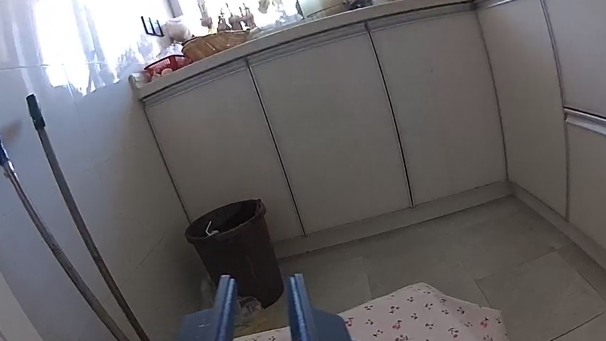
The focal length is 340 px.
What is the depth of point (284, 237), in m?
1.25
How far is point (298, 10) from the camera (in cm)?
140.9
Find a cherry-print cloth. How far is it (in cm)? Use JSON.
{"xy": [427, 330], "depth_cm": 40.5}
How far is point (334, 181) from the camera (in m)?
1.14
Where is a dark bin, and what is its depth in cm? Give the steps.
Position in the image: (241, 250)
Edges: (204, 265), (273, 249)
Size in pixels = sqrt((273 - 204)^2 + (265 - 249)^2) = 71 px
Real size ≈ 21.3 cm
Distance = focal length * real size / size in pixels = 340 * 21.3 / 71 = 102.0 cm
